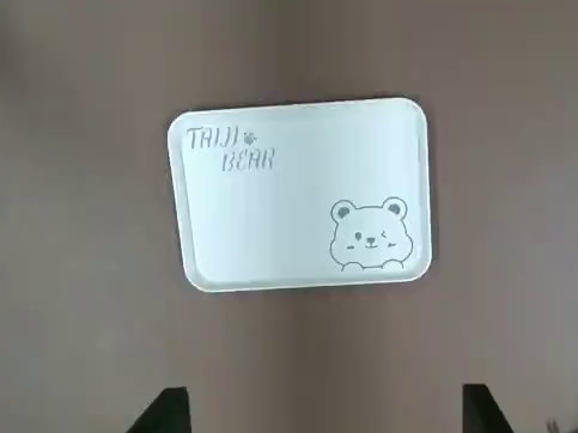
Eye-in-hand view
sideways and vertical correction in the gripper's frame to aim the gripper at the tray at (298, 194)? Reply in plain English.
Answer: Aligning the claw with the tray at (298, 194) in the tool frame takes 63 millimetres to the left and 45 millimetres up.
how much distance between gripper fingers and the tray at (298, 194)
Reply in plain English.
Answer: Right now, the tray at (298, 194) is 423 millimetres from the gripper tips.
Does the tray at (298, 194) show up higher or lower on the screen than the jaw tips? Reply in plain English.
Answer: In the photo, the tray at (298, 194) appears higher than the jaw tips.
